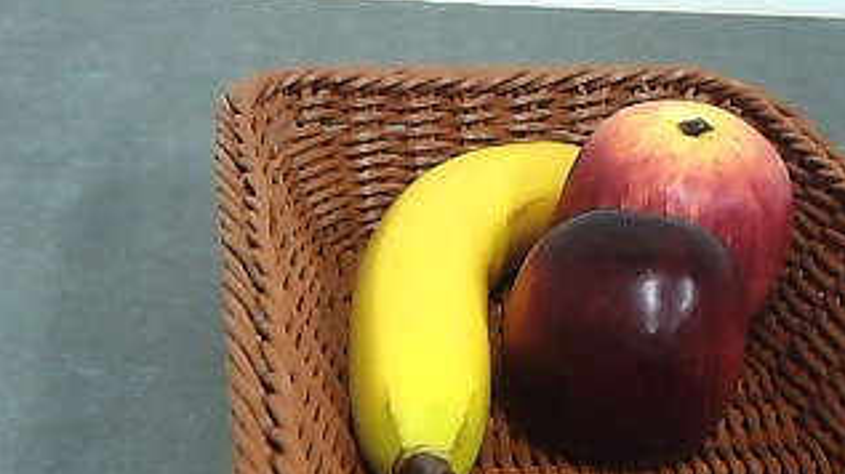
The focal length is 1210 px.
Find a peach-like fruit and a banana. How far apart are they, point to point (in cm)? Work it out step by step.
Peach-like fruit: at (681, 177), depth ≈ 33.8 cm
Banana: at (433, 315), depth ≈ 31.3 cm
Difference across the image ≈ 8.0 cm
Depth difference = 33.8 − 31.3 = 2.5 cm
Total distance = √(difference across the image² + depth difference²) = √(8.0² + 2.5²) = 8.4 cm
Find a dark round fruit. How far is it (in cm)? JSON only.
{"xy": [625, 336], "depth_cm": 29.6}
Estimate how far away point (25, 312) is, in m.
0.391
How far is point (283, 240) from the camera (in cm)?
33.9
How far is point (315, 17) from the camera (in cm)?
67.0
